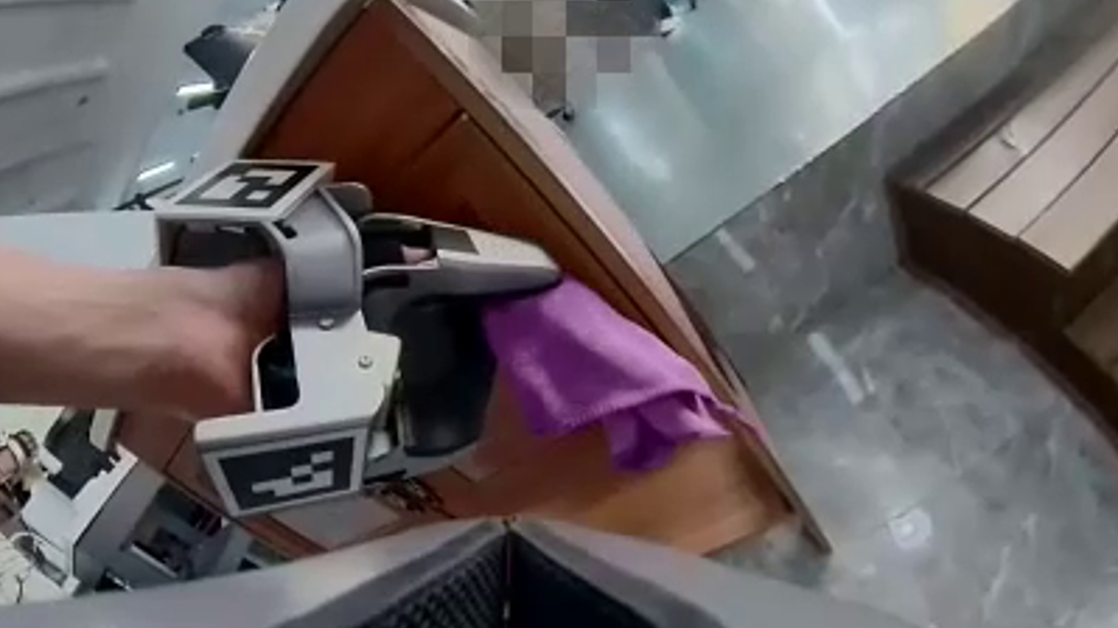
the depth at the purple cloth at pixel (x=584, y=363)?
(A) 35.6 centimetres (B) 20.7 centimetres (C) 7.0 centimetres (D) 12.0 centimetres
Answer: B
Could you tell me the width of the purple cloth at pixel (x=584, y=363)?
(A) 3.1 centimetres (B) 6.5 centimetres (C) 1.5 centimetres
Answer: B
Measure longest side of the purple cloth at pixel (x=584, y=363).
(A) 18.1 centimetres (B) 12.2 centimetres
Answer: B
